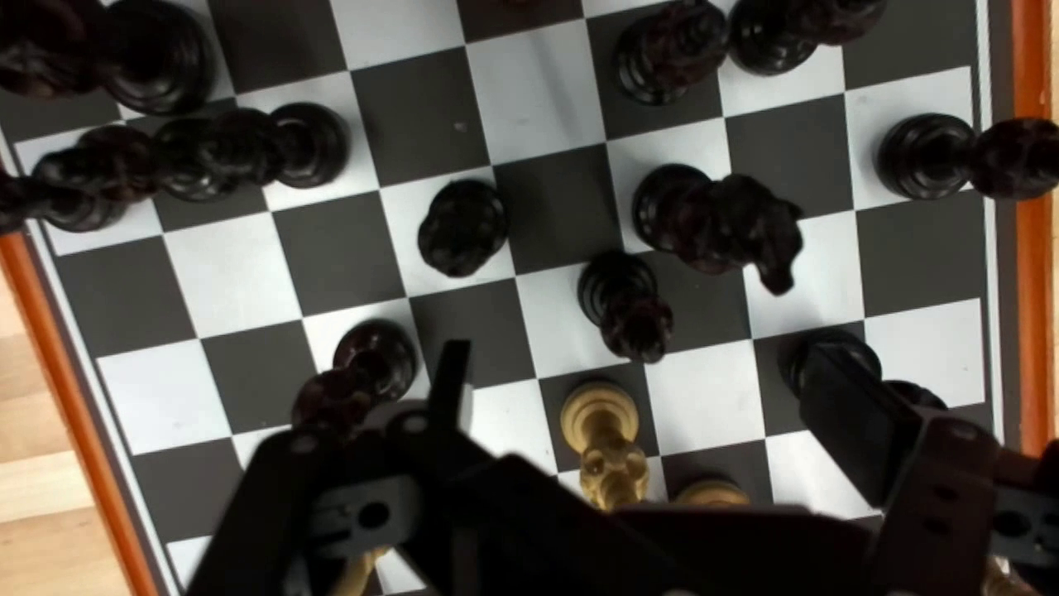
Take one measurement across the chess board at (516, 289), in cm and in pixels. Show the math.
Real size ≈ 33.8 cm
Edge pixels: (54, 299), (1000, 280)
Size in pixels = sqrt((1000 - 54)^2 + (299 - 280)^2) = 946 px
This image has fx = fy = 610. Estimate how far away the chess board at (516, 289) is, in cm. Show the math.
Distance = focal length * real size / size in pixels = 610 * 33.8 / 946 = 21.8 cm
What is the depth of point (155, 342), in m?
0.224
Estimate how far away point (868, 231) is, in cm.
21.1
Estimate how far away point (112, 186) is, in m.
0.160
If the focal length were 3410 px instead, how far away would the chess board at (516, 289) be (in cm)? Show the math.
Distance = focal length * real size / size in pixels = 3410 * 33.8 / 946 = 121.8 cm
